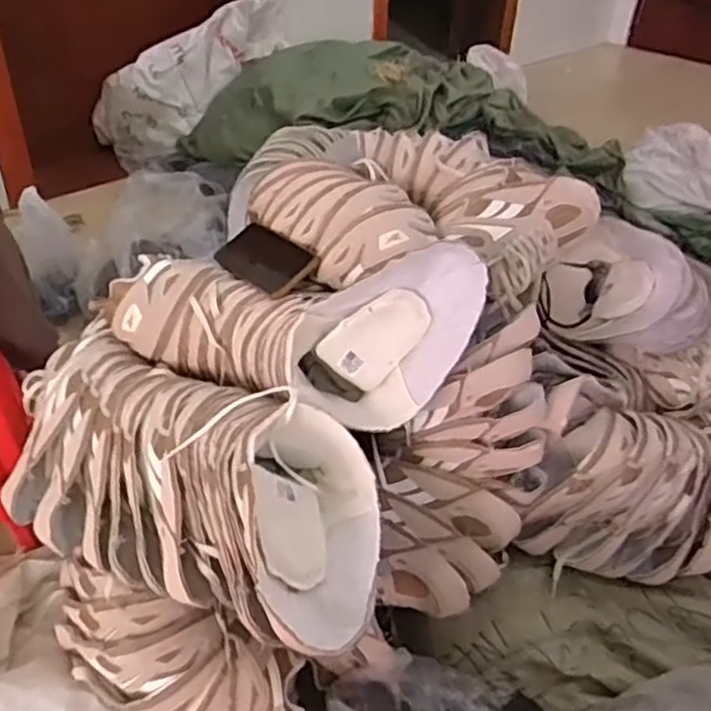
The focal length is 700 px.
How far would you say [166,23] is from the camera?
2.222m

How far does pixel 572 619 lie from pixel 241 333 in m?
0.510

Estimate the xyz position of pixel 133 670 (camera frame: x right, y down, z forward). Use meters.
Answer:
(-0.243, 0.344, 0.762)

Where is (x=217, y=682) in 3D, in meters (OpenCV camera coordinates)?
(-0.151, 0.358, 0.764)

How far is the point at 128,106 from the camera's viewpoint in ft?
6.808

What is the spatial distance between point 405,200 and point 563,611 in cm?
52.2

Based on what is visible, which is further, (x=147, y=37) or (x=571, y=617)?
(x=147, y=37)

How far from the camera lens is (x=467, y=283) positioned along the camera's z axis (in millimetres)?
731

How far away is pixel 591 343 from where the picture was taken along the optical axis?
103.1 centimetres

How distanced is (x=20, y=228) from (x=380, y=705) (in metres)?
1.121

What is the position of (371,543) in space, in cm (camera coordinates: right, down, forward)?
(1.5, 18.0, 66.4)

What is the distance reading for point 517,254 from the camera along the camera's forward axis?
86.0 cm

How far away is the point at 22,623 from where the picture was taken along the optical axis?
0.930 meters

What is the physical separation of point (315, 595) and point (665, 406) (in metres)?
0.629

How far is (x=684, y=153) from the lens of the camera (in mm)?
2011

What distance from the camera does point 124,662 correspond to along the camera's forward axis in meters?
0.763

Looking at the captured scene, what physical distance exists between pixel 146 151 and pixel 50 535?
1.664 meters

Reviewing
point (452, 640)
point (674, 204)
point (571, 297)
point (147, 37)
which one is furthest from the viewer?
point (147, 37)

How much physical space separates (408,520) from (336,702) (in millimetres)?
215

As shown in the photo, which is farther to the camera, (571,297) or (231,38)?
(231,38)

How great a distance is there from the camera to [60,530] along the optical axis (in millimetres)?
797

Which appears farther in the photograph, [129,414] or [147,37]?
[147,37]

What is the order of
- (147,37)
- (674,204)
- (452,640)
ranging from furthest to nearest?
(147,37)
(674,204)
(452,640)
